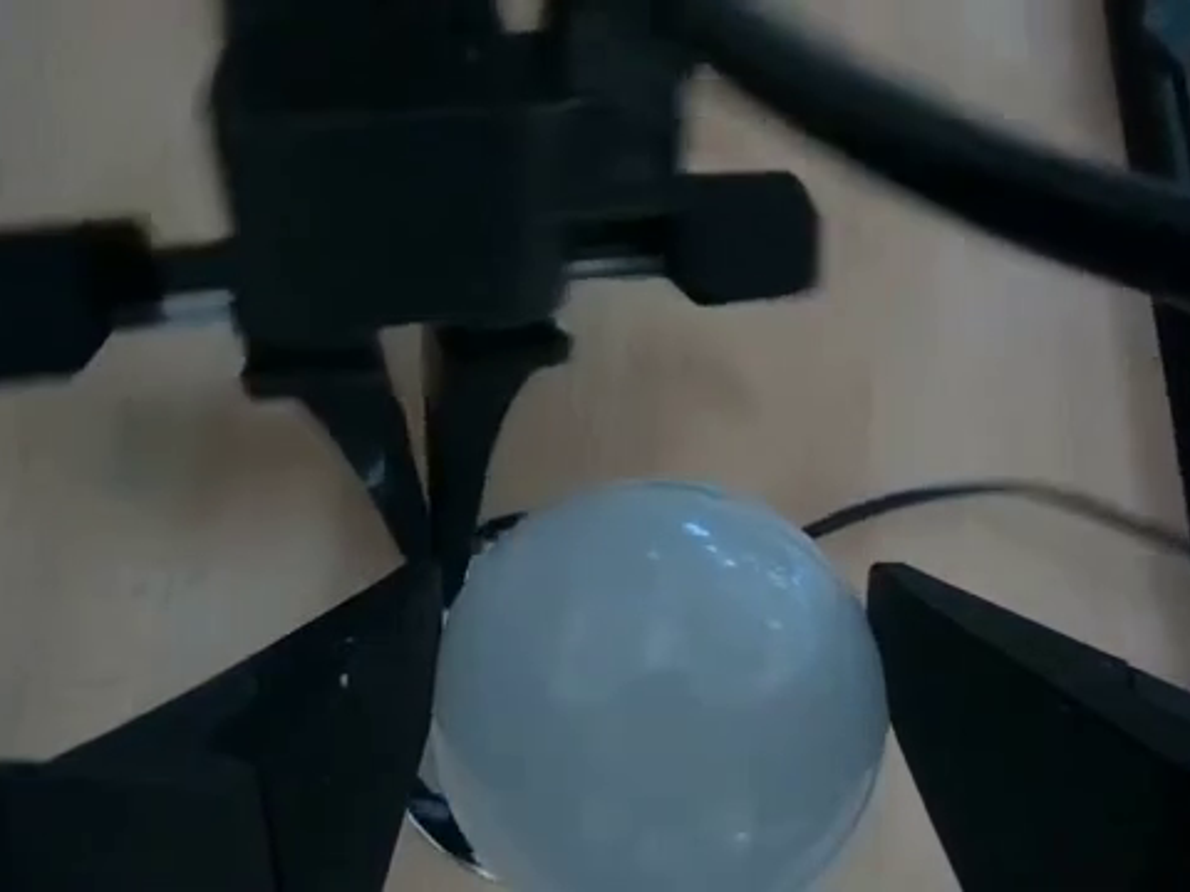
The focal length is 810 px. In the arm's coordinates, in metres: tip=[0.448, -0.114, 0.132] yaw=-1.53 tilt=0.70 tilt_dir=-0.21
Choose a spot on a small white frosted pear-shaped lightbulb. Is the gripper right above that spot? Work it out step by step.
Small white frosted pear-shaped lightbulb: pixel (658, 670)
Where the gripper would land: (656, 586)
Error right in the picture: about -0.003 m
Error up in the picture: about -0.012 m
Picture right, in the arm's axes = (cos(yaw), sin(yaw)) = (cos(-1.53), sin(-1.53)) = (0.041, -0.999)
Picture up, in the arm's axes = (-sin(yaw), cos(yaw)) = (0.999, 0.041)
Move = error right * picture right + error up * picture up = -0.003 * (0.041, -0.999) + (-0.012) * (0.999, 0.041) = (-0.012, 0.003) m
Goal = tip + move = (0.448, -0.114) + (-0.012, 0.003) = (0.436, -0.111) m
Distance to move = sqrt((-0.012)^2 + 0.003^2) = 0.012 m
Lined up (within 0.02 m)? 0.012 < 0.02, so yes
